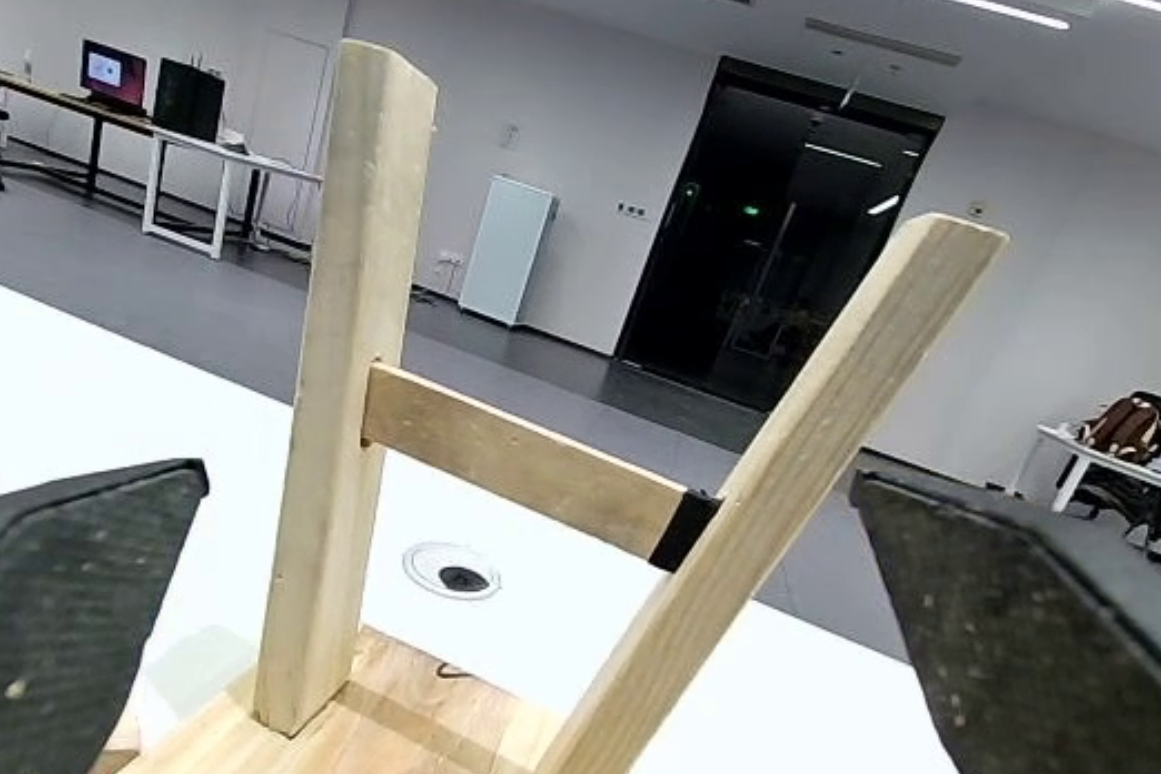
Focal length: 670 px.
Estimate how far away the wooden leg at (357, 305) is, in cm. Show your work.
Actual size ≈ 21.3 cm
Edges: (301, 726), (391, 51)
Apparent size = sqrt((391 - 301)^2 + (726 - 51)^2) = 681 px
Depth = focal length * actual size / apparent size = 670 * 21.3 / 681 = 21.0 cm
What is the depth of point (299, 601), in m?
0.22
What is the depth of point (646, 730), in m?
0.20
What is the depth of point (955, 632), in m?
0.07
